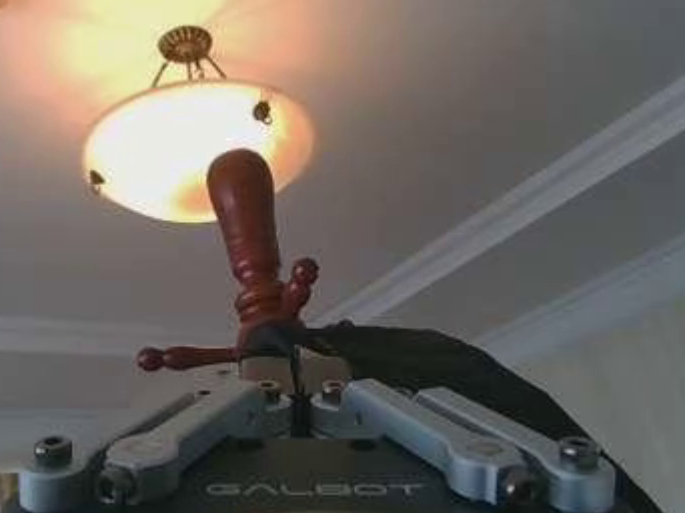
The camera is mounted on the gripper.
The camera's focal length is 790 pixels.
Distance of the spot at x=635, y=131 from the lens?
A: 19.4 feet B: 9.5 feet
B

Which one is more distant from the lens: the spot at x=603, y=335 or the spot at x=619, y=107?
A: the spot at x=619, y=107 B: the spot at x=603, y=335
B

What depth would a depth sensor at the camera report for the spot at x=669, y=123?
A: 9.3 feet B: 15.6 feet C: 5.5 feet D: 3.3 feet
A

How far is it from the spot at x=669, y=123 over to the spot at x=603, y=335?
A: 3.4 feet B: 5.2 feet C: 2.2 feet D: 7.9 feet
B

